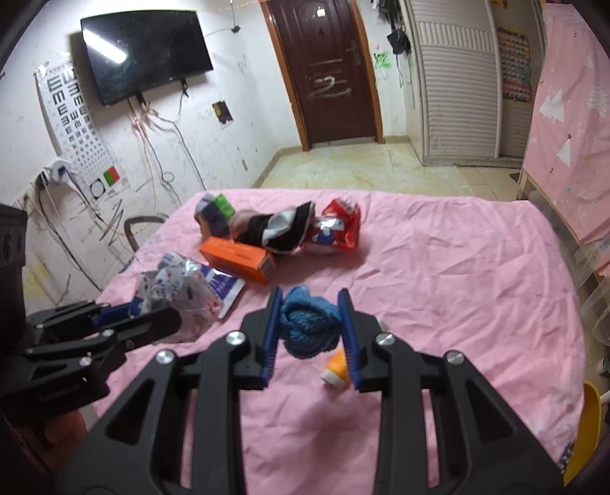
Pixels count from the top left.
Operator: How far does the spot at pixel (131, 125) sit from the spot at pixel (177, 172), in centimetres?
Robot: 40.7 cm.
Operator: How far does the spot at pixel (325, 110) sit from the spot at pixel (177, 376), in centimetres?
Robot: 257.2 cm.
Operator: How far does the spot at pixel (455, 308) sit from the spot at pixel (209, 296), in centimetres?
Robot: 18.0 cm.
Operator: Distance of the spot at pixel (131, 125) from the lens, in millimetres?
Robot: 794 mm.
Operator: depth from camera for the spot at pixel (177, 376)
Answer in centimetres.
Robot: 6.1 cm.
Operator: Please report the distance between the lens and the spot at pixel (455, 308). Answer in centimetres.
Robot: 15.2 cm.
